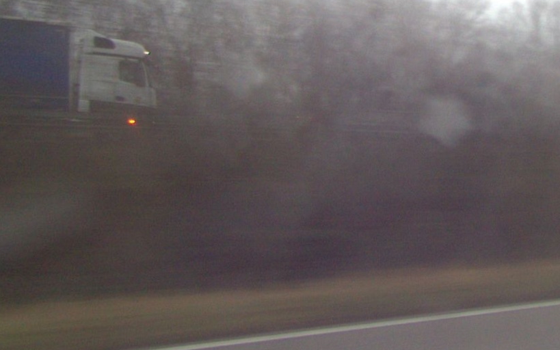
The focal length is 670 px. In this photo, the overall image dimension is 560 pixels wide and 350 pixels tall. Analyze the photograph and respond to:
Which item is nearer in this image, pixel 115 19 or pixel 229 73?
pixel 115 19

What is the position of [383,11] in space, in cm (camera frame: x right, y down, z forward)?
(196, -296, 1251)

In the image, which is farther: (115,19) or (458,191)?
(458,191)

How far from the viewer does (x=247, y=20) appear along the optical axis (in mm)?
12216

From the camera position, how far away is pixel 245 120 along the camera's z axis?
421 inches

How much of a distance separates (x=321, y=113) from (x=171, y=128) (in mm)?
2366

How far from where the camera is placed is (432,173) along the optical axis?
1205 centimetres

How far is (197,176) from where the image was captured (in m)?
10.8

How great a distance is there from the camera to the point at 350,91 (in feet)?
37.0

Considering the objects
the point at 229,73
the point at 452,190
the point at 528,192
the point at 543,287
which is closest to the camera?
the point at 543,287

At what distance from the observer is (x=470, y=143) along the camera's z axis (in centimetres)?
1259

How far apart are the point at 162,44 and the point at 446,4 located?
5173 millimetres

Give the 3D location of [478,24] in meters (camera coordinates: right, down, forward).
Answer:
(3.77, -2.75, 12.38)

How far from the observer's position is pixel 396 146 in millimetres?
12228

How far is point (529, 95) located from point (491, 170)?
199 centimetres

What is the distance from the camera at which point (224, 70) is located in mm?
11605

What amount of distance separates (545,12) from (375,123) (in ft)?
14.2

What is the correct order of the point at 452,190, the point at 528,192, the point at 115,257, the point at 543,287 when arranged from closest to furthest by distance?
the point at 543,287 < the point at 115,257 < the point at 452,190 < the point at 528,192

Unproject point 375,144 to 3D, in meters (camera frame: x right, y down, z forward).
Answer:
(1.62, -0.49, 11.30)

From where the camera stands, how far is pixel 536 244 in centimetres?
1238

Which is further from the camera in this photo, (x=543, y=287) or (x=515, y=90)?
(x=515, y=90)

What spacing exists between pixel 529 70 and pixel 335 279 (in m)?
6.89

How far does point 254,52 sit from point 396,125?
3125 mm
